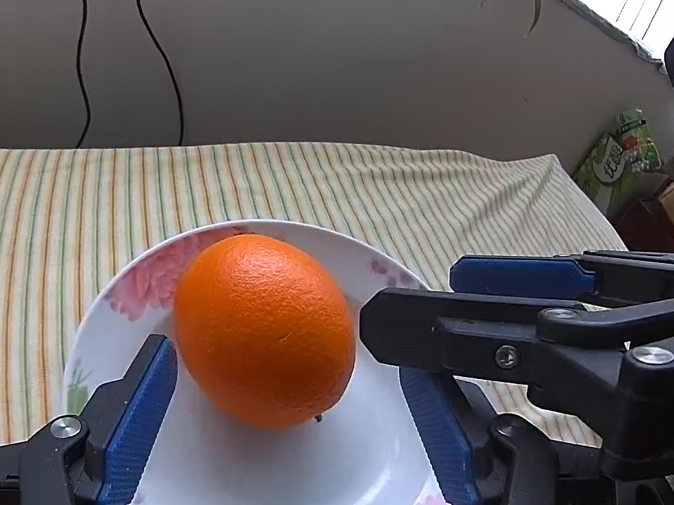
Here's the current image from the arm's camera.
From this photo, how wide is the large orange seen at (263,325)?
6.1 cm or so.
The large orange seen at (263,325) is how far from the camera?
13.2 cm or so.
